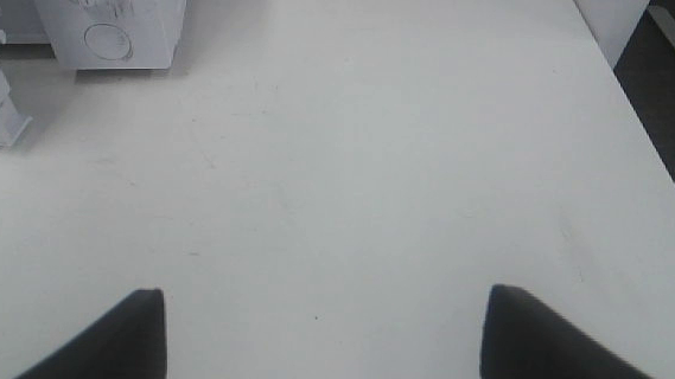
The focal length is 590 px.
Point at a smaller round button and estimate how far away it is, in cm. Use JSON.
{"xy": [107, 39], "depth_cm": 48.1}
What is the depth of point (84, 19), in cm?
46.5
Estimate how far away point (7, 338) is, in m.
0.369
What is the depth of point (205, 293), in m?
0.391
